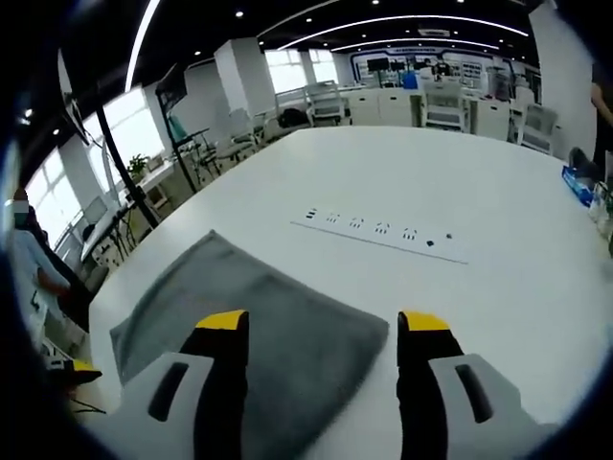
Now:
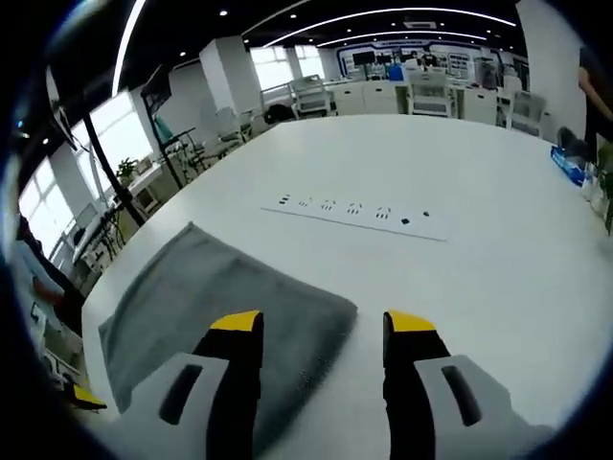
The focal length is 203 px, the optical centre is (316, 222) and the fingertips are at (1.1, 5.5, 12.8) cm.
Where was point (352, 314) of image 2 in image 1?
[383, 331]
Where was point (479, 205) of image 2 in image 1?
[495, 227]
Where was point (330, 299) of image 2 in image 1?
[366, 318]
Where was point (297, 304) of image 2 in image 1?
[329, 322]
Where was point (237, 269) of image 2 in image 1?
[266, 284]
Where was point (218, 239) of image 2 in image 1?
[244, 250]
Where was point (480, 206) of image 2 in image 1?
[496, 228]
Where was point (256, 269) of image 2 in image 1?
[287, 285]
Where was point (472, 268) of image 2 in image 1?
[488, 289]
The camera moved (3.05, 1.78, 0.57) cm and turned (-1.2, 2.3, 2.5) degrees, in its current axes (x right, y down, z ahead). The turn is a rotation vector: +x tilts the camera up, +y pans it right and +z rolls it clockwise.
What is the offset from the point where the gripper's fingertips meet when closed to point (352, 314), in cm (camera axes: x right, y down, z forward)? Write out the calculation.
Match in image 1: (383, 331)
Lens distortion: too large to triangulate
Estimated depth ≈ 17.0 cm
Right of the camera ≈ 3.2 cm
Down from the camera ≈ 8.3 cm
Offset = (right, down, depth) − fingertips = (3.2, 8.3, 17.0) − (1.1, 5.5, 12.8) = (2.1, 2.8, 4.2) cm
Is that point where the fingertips would close? no
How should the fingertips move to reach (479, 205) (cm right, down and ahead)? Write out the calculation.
Match in image 1: (495, 227)
Lens distortion: too large to triangulate
Estimated depth ≈ 22.3 cm
Right of the camera ≈ 23.5 cm
Down from the camera ≈ -2.5 cm
Offset = (right, down, depth) − fingertips = (23.5, -2.5, 22.3) − (1.1, 5.5, 12.8) = (22.4, -8.0, 9.5) cm
Is that point where the fingertips would close? no
